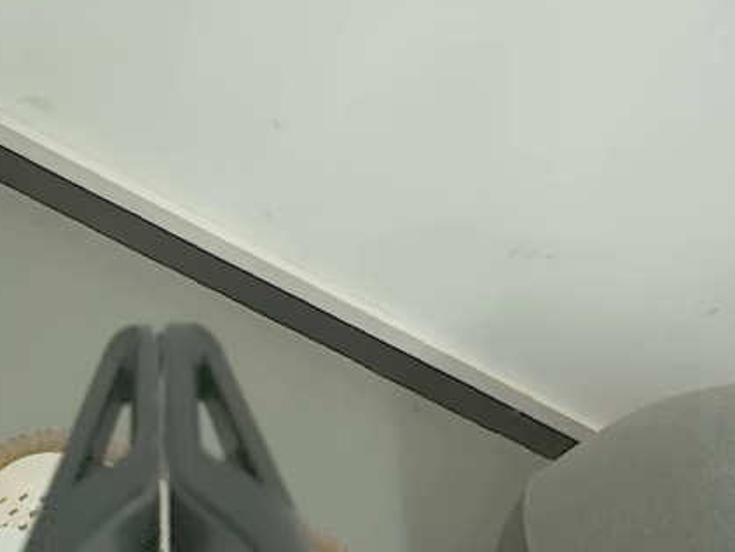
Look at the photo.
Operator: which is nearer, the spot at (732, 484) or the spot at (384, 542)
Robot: the spot at (732, 484)
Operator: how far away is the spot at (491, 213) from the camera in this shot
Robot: 86.2 centimetres
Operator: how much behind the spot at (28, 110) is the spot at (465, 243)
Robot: 13.5 centimetres
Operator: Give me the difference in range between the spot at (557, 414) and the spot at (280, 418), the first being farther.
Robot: 20.4 centimetres
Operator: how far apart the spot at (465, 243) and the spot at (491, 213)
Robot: 4.0 centimetres
